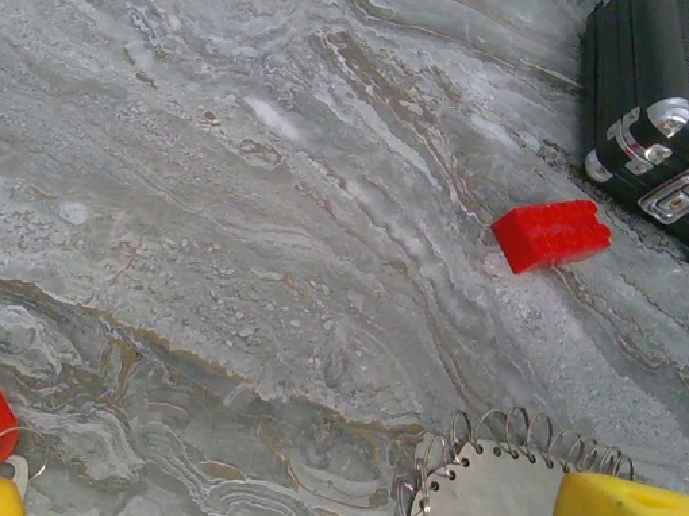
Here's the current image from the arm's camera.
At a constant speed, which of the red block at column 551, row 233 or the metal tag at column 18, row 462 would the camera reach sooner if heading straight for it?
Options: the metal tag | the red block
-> the metal tag
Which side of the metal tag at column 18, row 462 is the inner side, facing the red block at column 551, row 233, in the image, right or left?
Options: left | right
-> right
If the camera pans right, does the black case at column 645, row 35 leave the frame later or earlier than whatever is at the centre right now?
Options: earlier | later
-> later
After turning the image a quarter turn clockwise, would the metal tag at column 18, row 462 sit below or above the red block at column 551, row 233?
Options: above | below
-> above
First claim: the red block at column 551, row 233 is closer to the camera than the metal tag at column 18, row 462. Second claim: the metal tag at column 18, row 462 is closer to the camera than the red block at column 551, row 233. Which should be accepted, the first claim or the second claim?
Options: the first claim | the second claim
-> the second claim
